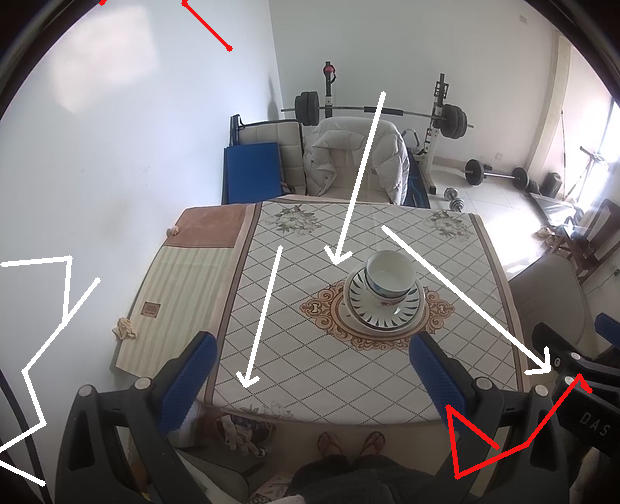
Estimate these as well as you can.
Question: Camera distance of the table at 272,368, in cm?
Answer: 51.3

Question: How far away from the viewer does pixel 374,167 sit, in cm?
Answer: 120.7

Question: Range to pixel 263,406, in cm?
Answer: 45.9

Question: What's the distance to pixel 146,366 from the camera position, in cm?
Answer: 51.3

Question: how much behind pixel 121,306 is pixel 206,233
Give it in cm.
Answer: 21.7

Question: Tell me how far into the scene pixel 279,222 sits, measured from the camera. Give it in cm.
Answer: 79.7

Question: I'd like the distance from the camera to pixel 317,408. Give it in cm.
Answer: 45.1

